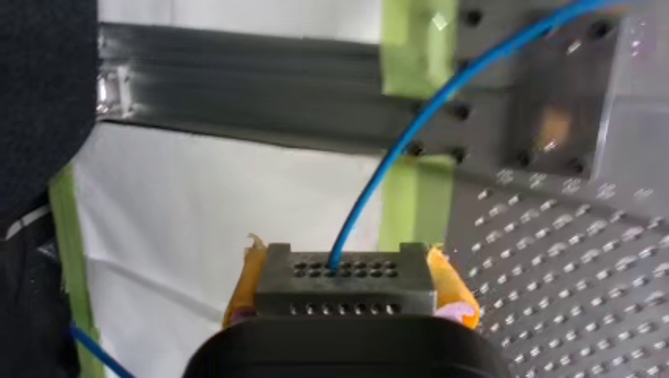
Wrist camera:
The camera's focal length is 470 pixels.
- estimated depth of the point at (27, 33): 0.39 m.
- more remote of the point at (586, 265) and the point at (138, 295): The point at (138, 295).
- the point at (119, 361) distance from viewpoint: 0.60 m.
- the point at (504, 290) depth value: 0.34 m.
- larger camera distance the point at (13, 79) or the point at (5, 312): The point at (5, 312).
